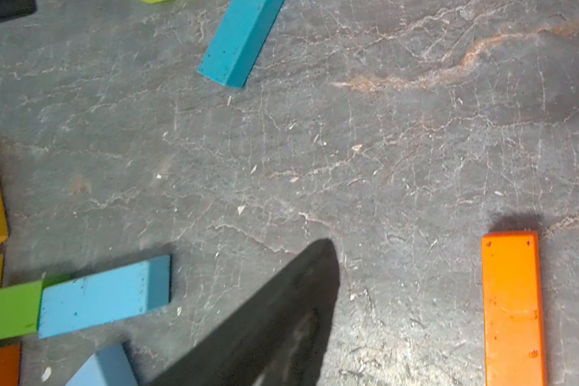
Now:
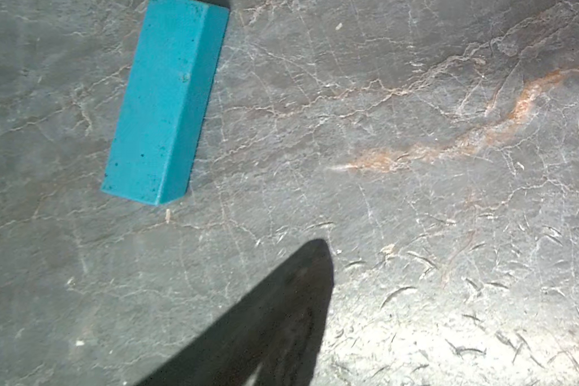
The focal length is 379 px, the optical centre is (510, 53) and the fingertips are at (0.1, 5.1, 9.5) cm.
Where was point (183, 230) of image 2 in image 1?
[235, 112]
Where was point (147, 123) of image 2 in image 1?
[232, 32]
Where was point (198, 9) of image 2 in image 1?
out of view
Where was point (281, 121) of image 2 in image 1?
[309, 47]
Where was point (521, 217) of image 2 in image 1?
[453, 140]
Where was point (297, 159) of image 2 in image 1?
[314, 74]
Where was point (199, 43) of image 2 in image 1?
out of view
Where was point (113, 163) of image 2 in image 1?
[207, 54]
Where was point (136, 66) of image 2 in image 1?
out of view
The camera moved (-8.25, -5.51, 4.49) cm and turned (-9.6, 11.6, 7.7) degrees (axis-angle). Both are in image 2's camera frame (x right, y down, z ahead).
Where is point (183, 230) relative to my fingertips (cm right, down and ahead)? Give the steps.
Match in image 1: (235, 112)
Lens distortion: small
With the camera's turn undone = (235, 112) rotated by (9.6, -11.6, -7.7) degrees = (113, 101)
Disparity in y = 101 - 230 = -129 px
Pixels from centre = 101 - 53 = 48 px
Depth = (focal length × move down - pixels from centre × move ahead) / disparity = (379 × (-5.51) - 48 × 4.49) / (-129) = (-2088.29 - 215.52) / (-129) = -2303.81 / (-129) = 17.9 cm
Right of the camera ≈ -15.5 cm
Down from the camera ≈ 7.8 cm
From the fingertips = (right, down, depth) - fingertips = (-15.5, 7.8, 17.9) - (0.1, 5.1, 9.5) = (-15.6, 2.7, 8.4) cm
Between the fingers? no
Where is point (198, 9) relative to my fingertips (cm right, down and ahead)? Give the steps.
Match in image 1: out of view, so can't triangulate
Depth ≈ 17.8 cm
Right of the camera ≈ -14.7 cm
Down from the camera ≈ -1.9 cm
From the fingertips = (right, down, depth) - fingertips = (-14.7, -1.9, 17.8) - (0.1, 5.1, 9.5) = (-14.8, -7.0, 8.3) cm
Between the fingers? no
